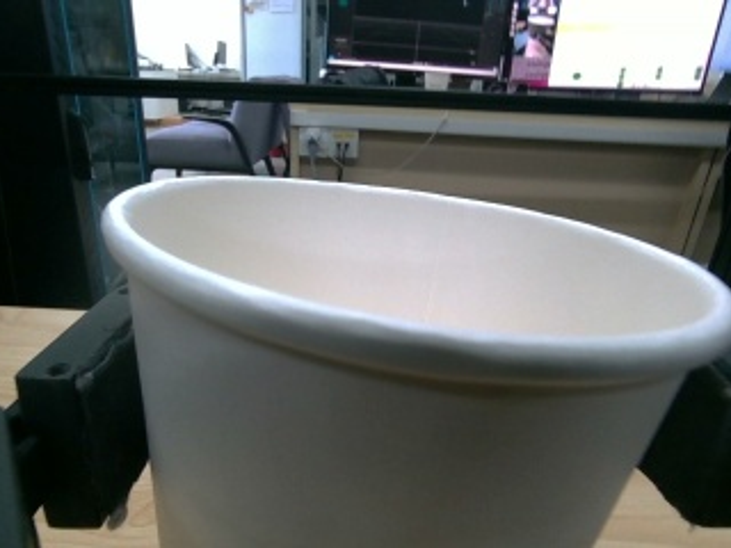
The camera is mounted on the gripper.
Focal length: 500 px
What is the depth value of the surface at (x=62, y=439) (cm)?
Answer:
roughly 6.1 cm
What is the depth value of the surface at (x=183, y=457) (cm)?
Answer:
roughly 5.9 cm
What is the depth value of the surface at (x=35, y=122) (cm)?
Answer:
roughly 119.5 cm
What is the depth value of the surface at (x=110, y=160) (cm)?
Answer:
roughly 156.1 cm
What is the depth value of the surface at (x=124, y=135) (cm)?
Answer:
roughly 166.5 cm
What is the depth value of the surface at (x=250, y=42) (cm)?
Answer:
roughly 446.6 cm
